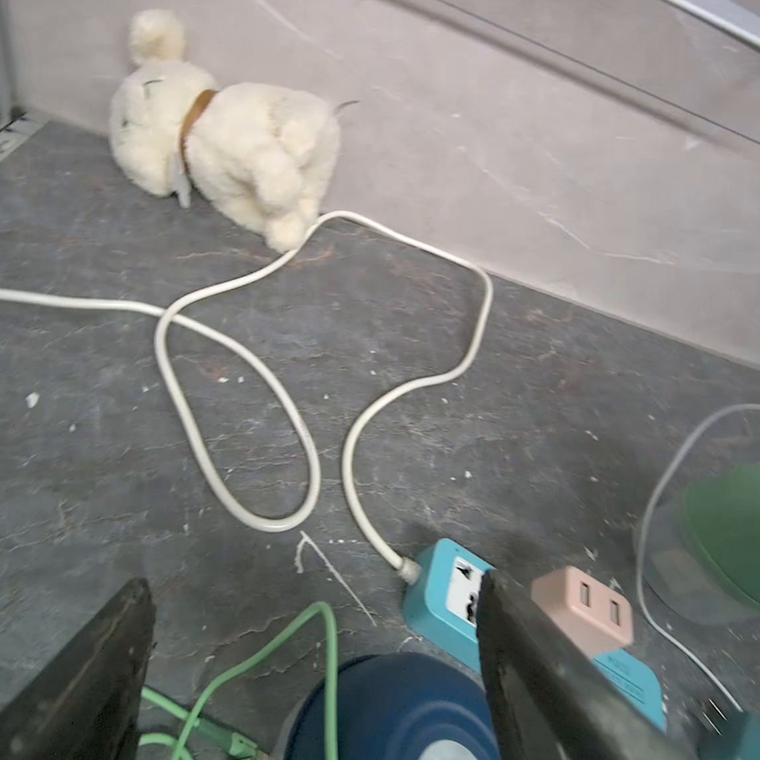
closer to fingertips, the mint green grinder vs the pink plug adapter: the pink plug adapter
